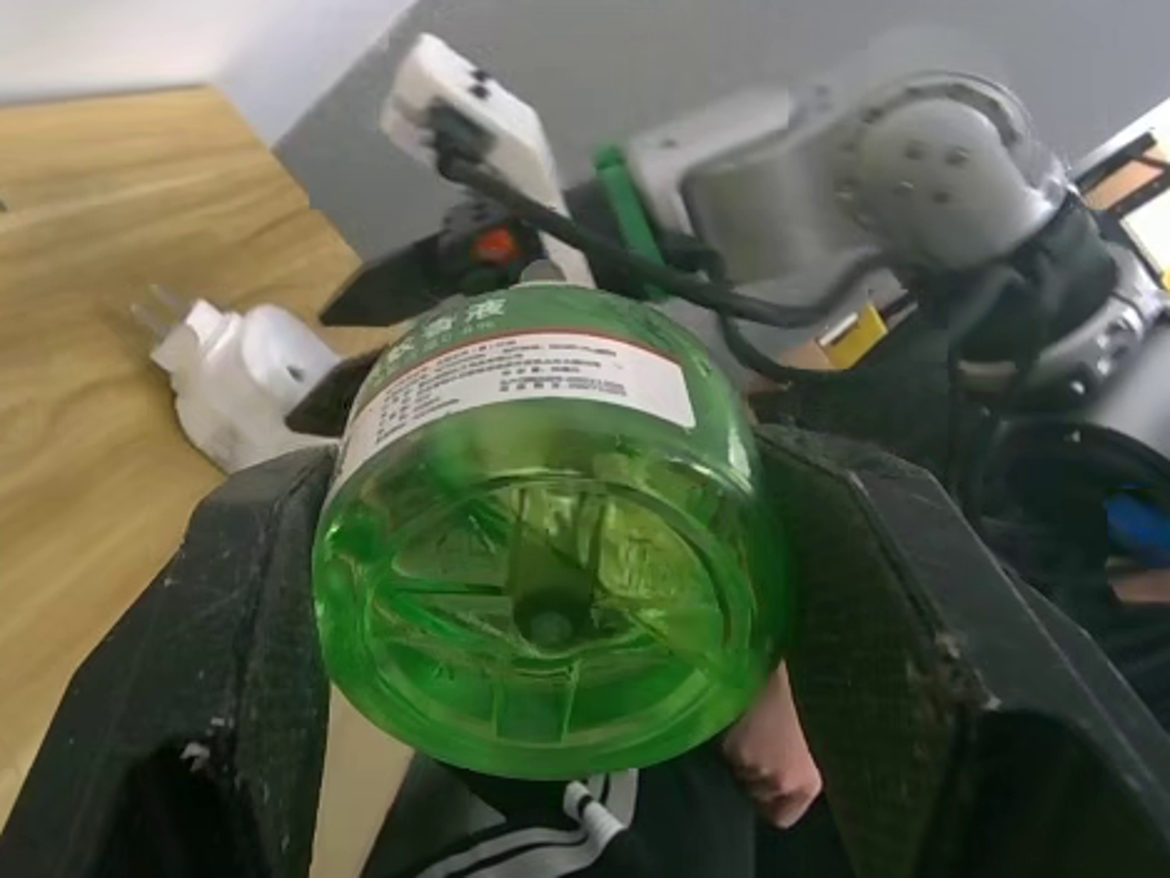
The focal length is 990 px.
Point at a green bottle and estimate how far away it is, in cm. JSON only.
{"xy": [555, 589], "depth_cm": 8.9}
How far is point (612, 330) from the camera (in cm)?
9.7
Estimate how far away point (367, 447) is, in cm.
8.9
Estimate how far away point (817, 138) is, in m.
0.290
